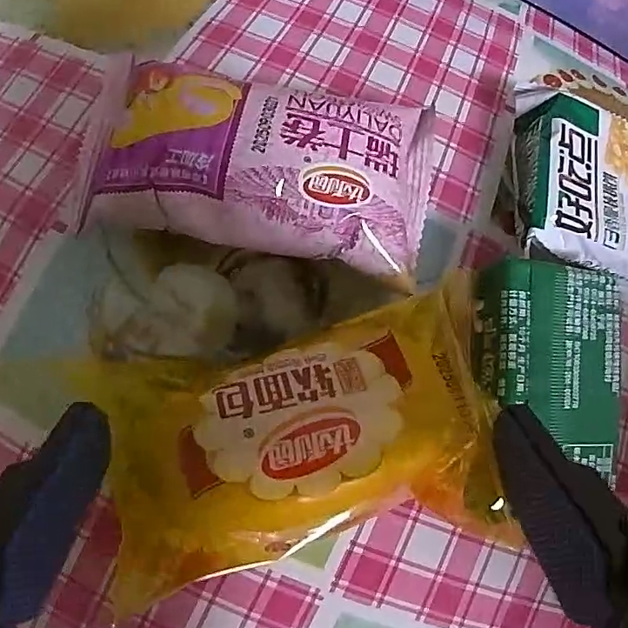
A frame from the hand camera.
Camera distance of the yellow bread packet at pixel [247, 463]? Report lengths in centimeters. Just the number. 11.0
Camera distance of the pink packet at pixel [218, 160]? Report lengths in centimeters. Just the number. 13.6
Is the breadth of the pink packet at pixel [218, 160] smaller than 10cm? Yes
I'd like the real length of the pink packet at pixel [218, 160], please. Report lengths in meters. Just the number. 0.100
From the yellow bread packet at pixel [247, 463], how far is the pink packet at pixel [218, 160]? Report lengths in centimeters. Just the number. 7.6
